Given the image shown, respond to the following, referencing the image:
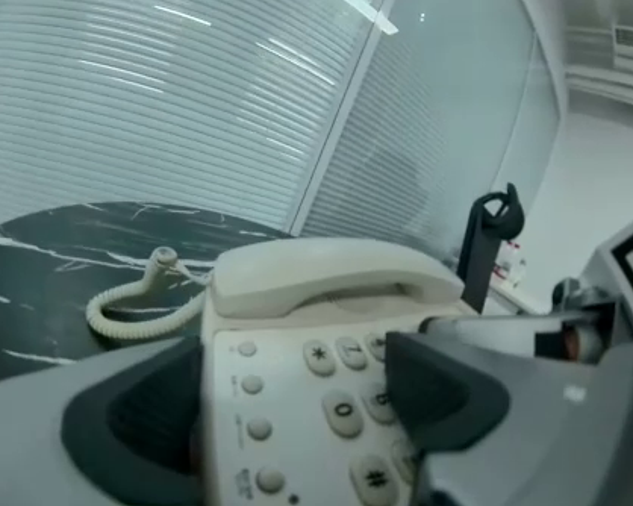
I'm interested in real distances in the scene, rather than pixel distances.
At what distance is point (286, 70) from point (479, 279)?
87.3cm

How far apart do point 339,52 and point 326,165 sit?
33.2 cm

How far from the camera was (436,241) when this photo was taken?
1.146 m

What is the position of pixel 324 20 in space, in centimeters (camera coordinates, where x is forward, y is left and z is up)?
(43.8, -4.6, 61.7)

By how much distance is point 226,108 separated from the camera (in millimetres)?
458

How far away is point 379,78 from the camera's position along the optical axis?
583mm

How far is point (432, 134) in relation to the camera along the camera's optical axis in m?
0.785

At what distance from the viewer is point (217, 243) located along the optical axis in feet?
1.317

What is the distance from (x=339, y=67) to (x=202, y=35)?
37.4 cm

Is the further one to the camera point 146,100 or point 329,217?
point 329,217

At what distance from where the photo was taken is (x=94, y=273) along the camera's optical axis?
0.195 m

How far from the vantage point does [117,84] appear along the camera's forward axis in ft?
1.017

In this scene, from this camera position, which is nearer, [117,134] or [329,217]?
[117,134]

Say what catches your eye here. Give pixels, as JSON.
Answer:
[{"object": "keypad", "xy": [362, 411]}, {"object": "handset", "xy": [332, 274]}]

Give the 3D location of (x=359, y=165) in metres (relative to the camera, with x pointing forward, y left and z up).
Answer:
(0.707, -0.144, 0.278)

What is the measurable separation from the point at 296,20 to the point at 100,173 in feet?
2.065

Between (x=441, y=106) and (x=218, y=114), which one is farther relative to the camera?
(x=441, y=106)

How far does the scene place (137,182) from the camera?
1.428 ft
